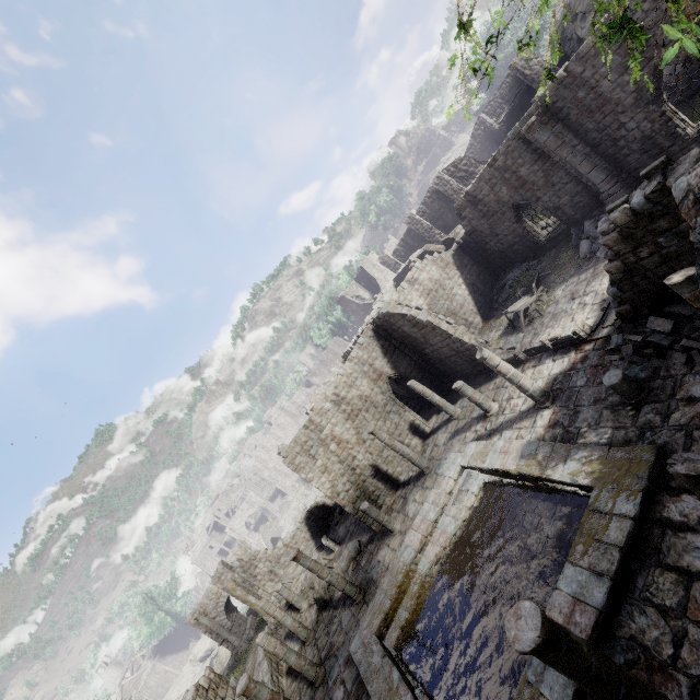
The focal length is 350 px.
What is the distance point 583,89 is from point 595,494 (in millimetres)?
16789

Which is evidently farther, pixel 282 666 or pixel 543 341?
pixel 282 666

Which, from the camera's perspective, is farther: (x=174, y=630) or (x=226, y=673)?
(x=174, y=630)

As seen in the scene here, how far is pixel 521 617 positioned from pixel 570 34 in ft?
128

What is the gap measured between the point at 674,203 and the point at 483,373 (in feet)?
41.9

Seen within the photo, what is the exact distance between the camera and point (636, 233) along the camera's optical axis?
9.38 m

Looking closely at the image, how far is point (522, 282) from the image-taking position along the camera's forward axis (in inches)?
885

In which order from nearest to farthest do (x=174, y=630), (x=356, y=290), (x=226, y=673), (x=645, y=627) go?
(x=645, y=627) → (x=226, y=673) → (x=356, y=290) → (x=174, y=630)

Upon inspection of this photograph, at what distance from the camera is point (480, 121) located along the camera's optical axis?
35812 mm

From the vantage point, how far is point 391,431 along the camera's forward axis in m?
21.9

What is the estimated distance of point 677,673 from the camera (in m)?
5.99

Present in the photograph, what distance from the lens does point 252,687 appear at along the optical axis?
12047 mm

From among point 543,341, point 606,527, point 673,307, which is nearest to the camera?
point 606,527

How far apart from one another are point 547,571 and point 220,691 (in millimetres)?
14898

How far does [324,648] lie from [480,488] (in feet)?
37.1

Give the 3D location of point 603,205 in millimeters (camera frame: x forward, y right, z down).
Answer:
(18656, 13497, -7725)

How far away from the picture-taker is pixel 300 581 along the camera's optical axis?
81.3 feet

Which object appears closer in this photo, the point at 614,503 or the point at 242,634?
the point at 614,503

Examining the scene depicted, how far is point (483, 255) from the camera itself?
26016 mm

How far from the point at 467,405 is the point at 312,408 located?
14468 millimetres

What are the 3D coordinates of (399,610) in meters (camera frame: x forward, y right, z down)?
(14.05, 2.00, 10.48)

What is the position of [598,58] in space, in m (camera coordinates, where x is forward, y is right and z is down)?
(14.22, 10.11, -11.84)

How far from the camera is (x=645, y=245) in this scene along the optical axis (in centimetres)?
949
